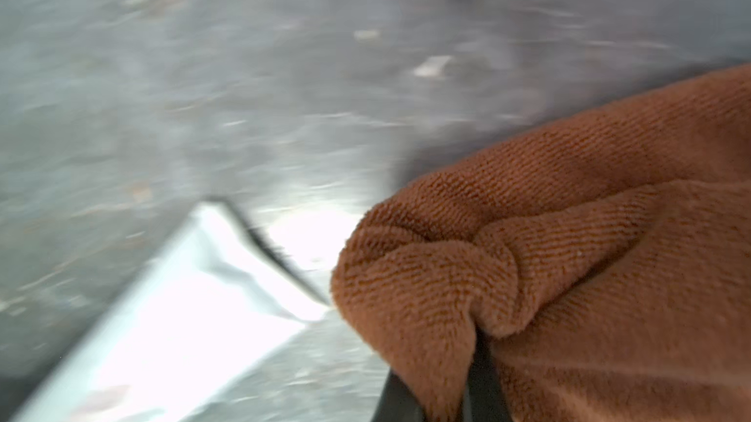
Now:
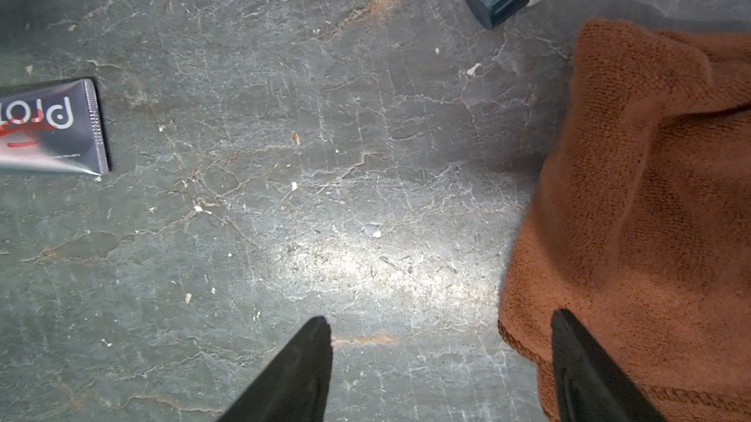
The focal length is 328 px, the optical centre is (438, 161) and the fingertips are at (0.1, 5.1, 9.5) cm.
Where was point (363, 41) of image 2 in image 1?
[230, 19]
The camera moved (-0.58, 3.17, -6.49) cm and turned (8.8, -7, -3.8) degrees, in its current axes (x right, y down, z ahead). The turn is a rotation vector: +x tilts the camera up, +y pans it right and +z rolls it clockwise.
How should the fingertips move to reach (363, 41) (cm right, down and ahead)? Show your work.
In image 1: (230, 19)
Lens distortion: small
With the camera's turn undone = (230, 19) rotated by (-8.8, 7, 3.8) degrees = (298, 72)
Disparity in x = 298 - 363 = -65 px
Pixels from centre = 298 - 438 = -140 px
Depth = (focal length * move right - pixels from centre * move ahead) / disparity = (328 * (-0.58) - (-140) * (-6.49)) / (-65) = (-190.24 - 908.6) / (-65) = -1098.84 / (-65) = 16.9 cm
Right of the camera: about -3.9 cm
Down from the camera: about -5.8 cm
Offset = (right, down, depth) - fingertips = (-3.9, -5.8, 16.9) - (0.1, 5.1, 9.5) = (-4.0, -10.9, 7.4) cm
Is that point where the fingertips would close? no
